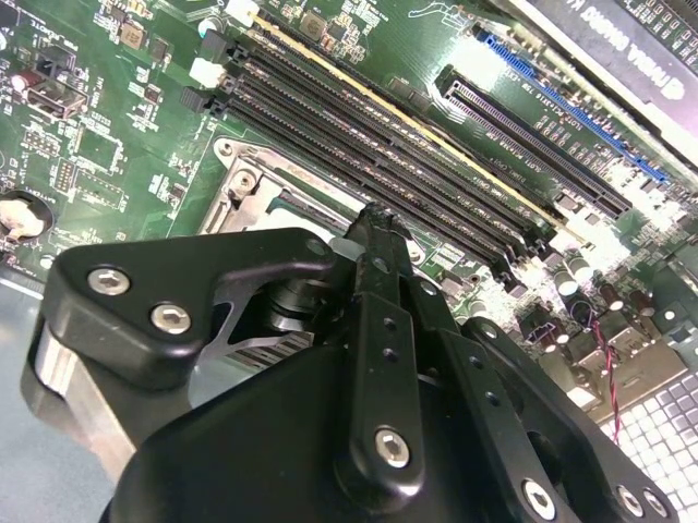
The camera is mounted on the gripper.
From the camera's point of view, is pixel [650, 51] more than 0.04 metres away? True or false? True
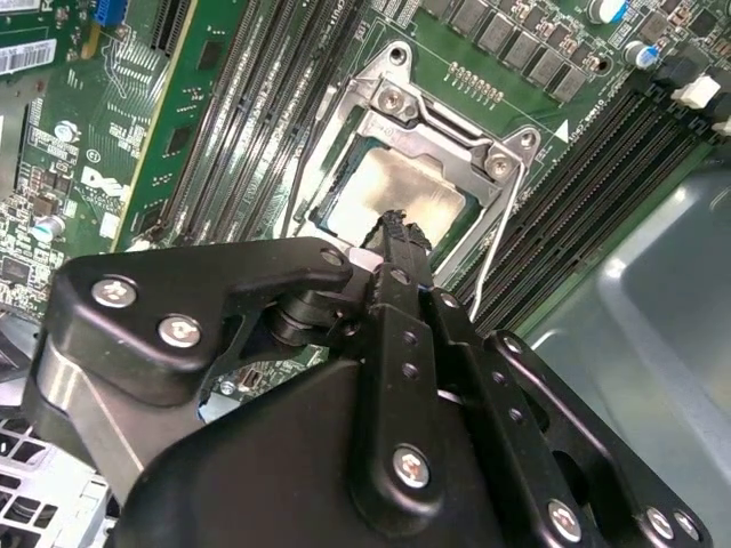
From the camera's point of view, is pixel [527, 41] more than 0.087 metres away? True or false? True
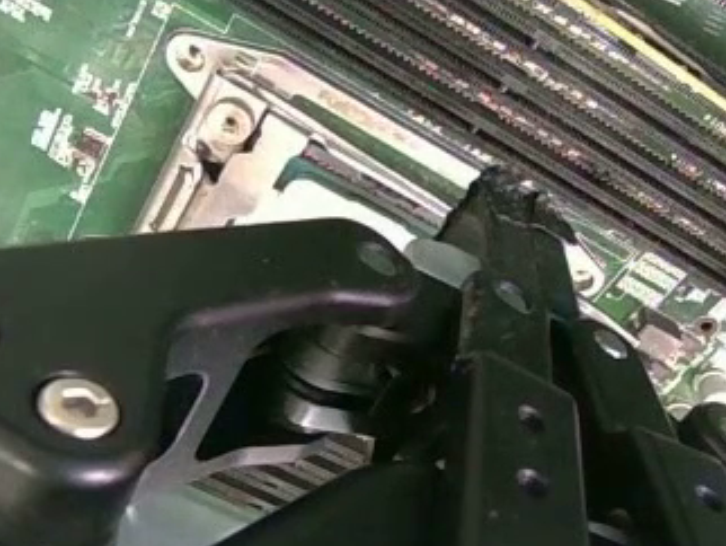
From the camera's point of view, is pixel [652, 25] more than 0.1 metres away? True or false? True
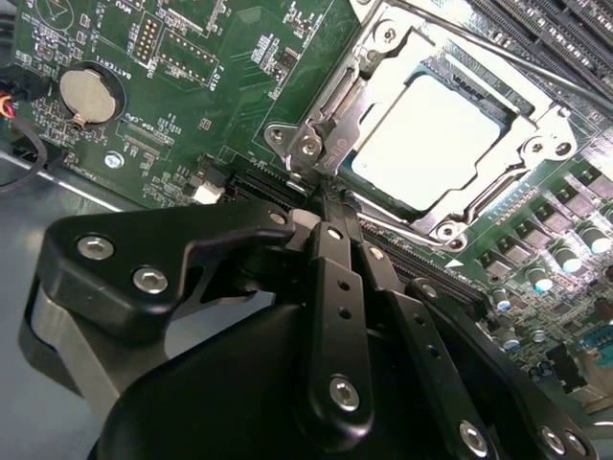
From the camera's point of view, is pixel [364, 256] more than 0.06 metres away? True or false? True
